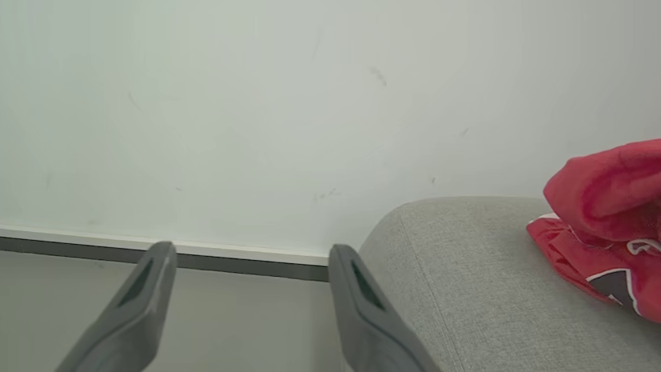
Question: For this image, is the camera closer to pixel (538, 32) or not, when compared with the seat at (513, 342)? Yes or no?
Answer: No.

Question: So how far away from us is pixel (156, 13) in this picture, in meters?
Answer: About 0.620 meters.

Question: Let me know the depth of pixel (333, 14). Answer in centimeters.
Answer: About 64.3 centimeters.

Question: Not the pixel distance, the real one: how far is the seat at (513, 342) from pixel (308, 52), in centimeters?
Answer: About 52.2 centimeters.

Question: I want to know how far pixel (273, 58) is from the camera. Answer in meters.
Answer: About 0.663 meters.

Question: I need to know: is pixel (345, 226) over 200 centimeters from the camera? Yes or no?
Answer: No.

